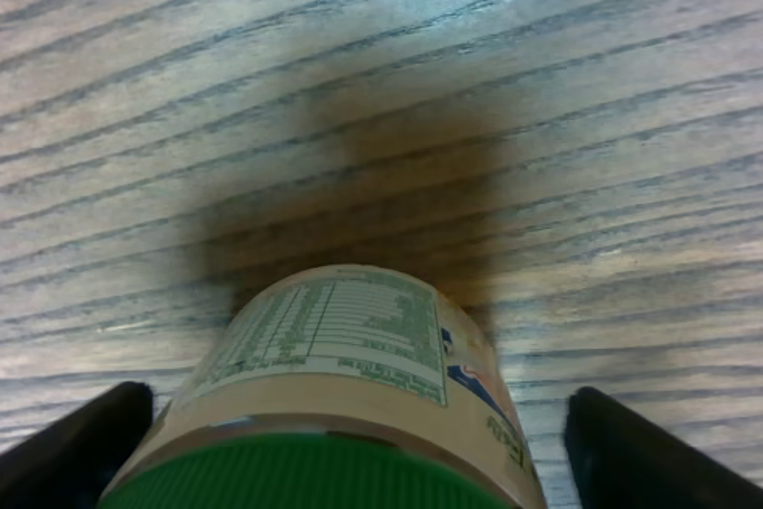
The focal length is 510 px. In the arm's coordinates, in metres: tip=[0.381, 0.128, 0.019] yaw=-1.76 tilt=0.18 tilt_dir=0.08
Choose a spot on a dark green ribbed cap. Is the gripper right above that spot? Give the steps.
Dark green ribbed cap: at (262, 470)
Spot straight below the gripper: (368, 347)
Gap right in the picture ≈ -0.009 m
Gap up in the picture ≈ 0.018 m (as if seen from straight overhead; perspective puts the point's pixel below the landing spot)
Picture right, in the arm's axes = (cos(yaw), sin(yaw)) = (cos(-1.76), sin(-1.76)) = (-0.188, -0.982)
Picture up, in the arm's axes = (-sin(yaw), cos(yaw)) = (0.982, -0.188)
Move = gap right × picture right + gap up × picture up = -0.009 × (-0.188, -0.982) + 0.018 × (0.982, -0.188) = (0.019, 0.005) m
New position = tip + move = (0.381, 0.128) + (0.019, 0.005) = (0.400, 0.133) m
Distance to move = √(0.019² + 0.005²) = 0.01965 m
Lined up (within 0.02 m)? 0.01965 < 0.02, so yes
